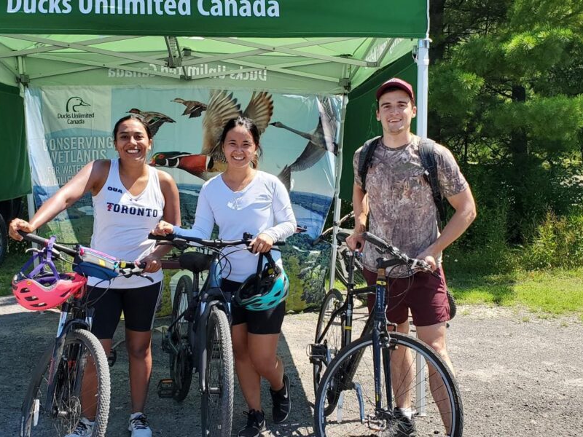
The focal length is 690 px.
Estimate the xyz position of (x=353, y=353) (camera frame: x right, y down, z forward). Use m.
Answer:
(0.30, 0.66, 3.35)

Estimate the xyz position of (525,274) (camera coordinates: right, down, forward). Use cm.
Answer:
(291, 69, 861)

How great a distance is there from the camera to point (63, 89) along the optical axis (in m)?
6.55

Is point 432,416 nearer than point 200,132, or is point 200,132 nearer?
point 432,416

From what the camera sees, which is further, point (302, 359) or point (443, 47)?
point (443, 47)

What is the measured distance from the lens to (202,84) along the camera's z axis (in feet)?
22.2

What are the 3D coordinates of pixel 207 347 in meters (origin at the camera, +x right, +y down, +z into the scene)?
(-0.40, 0.62, 3.30)

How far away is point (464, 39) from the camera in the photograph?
387 inches

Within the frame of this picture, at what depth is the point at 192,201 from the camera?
21.9ft

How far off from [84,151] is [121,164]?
126 inches

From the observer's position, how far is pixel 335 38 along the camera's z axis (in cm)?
413

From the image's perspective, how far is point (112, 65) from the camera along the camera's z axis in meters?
6.51

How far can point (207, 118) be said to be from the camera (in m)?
6.76

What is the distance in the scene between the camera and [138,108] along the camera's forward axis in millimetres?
6665

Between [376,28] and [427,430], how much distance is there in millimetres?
2337

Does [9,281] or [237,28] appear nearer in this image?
[237,28]

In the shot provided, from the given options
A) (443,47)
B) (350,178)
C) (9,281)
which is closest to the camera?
(350,178)

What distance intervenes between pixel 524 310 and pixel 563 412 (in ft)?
9.18

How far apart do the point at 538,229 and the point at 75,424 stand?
24.5 ft

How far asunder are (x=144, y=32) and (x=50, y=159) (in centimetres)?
299

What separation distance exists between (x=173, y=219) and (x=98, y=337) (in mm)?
747

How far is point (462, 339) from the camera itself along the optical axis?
19.4ft

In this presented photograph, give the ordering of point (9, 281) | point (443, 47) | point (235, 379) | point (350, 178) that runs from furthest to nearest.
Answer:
point (443, 47)
point (9, 281)
point (350, 178)
point (235, 379)
